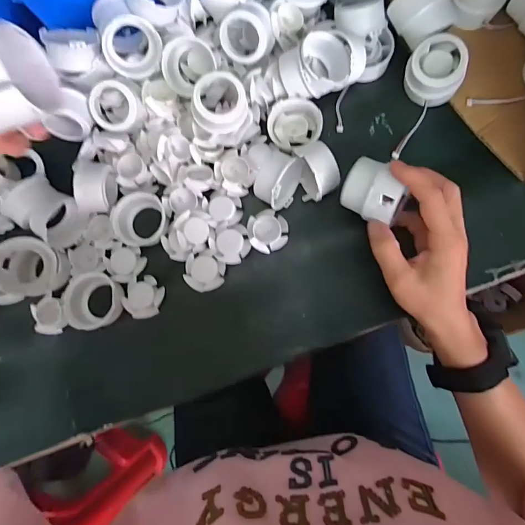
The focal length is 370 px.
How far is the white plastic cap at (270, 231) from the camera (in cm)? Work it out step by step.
Endpoints: (267, 209), (267, 254)
Physical size: about 4.6 cm
Size in the image = 254 - 209 = 45 px
Distance from the camera = focal length * physical size / size in the image = 370 * 4.6 / 45 = 37.8 cm
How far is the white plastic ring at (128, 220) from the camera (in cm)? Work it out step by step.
Endpoints: (110, 219), (167, 219)
Physical size: about 6.0 cm
Size in the image = 167 - 110 = 57 px
Distance from the camera = focal length * physical size / size in the image = 370 * 6.0 / 57 = 38.9 cm
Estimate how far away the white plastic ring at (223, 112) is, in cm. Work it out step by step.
Endpoints: (220, 71), (220, 134)
Physical size: about 6.1 cm
Size in the image = 134 - 71 = 63 px
Distance from the camera = focal length * physical size / size in the image = 370 * 6.1 / 63 = 35.8 cm
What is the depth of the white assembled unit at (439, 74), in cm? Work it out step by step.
Endpoints: (437, 33), (437, 106)
Physical size: about 7.1 cm
Size in the image = 106 - 33 = 73 px
Distance from the camera = focal length * physical size / size in the image = 370 * 7.1 / 73 = 36.0 cm
